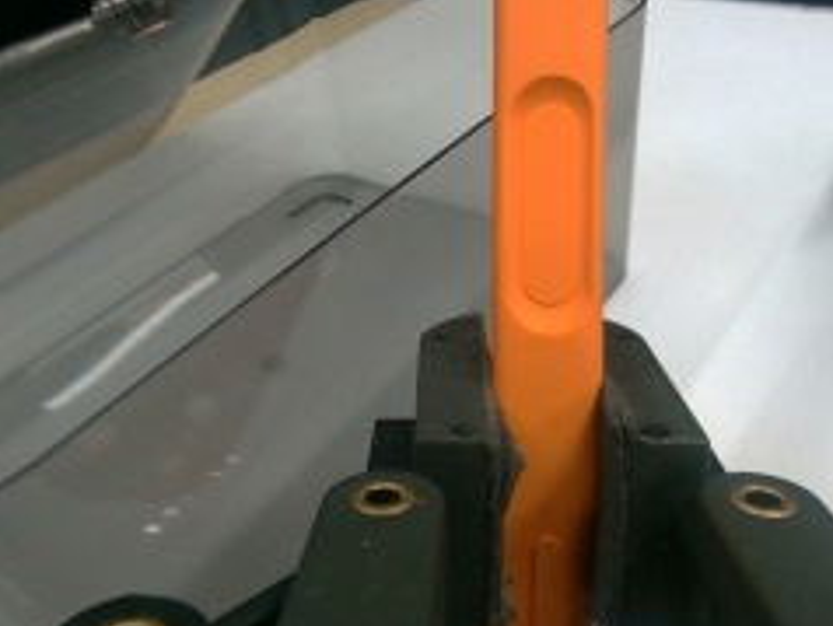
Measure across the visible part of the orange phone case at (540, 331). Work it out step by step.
True span ≈ 1.2 cm
Edge pixels: (493, 331), (598, 333)
Apparent span = √((598 − 493)² + (333 − 331)²) = 105 px
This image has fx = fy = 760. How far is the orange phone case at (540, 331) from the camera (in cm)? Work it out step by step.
Distance from the camera = focal length × true span ÷ apparent span = 760 × 1.2 ÷ 105 = 8.7 cm
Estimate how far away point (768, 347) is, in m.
0.246
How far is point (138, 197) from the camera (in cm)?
30.4
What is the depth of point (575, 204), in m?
0.085
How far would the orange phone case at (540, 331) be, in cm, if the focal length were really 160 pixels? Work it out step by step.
Distance from the camera = focal length × true span ÷ apparent span = 160 × 1.2 ÷ 105 = 1.8 cm
